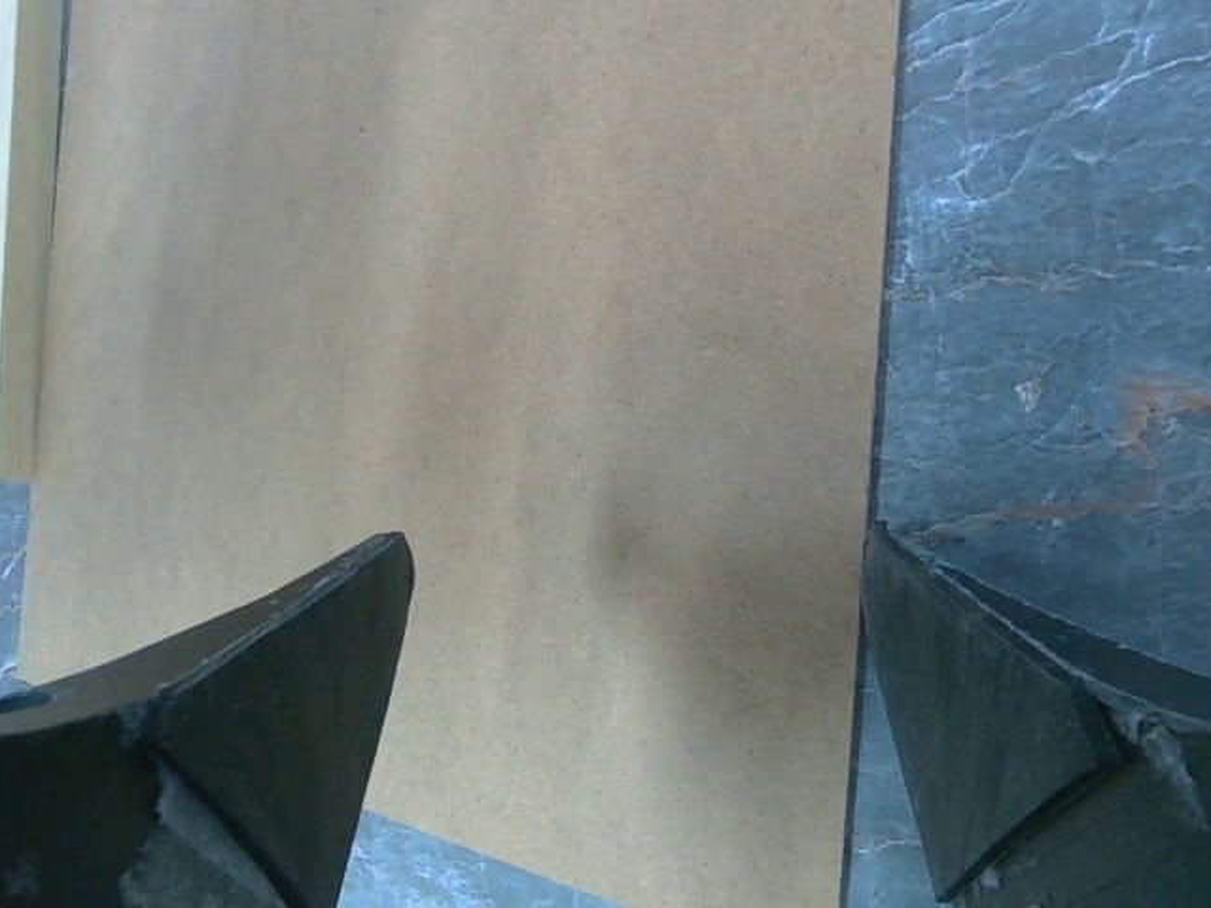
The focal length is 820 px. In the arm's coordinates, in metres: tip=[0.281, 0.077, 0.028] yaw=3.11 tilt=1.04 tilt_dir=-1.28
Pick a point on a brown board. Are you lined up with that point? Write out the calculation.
Brown board: pixel (466, 260)
Spot straight below the gripper: (689, 545)
Offset right in the image ≈ -0.060 m
Offset up in the image ≈ 0.070 m
Image right, in the arm's axes = (cos(yaw), sin(yaw)) = (cos(3.11), sin(3.11)) = (-1.000, 0.032)
Image up, in the arm's axes = (-sin(yaw), cos(yaw)) = (-0.032, -1.000)
Move = offset right × image right + offset up × image up = -0.060 × (-1.000, 0.032) + 0.070 × (-0.032, -1.000) = (0.058, -0.072) m
Target = tip + move = (0.281, 0.077) + (0.058, -0.072) = (0.339, 0.005) m
Distance to move = √(0.058² + (-0.072)²) = 0.092 m
Lined up (within 0.02 m)? 0.092 ≥ 0.02, so no
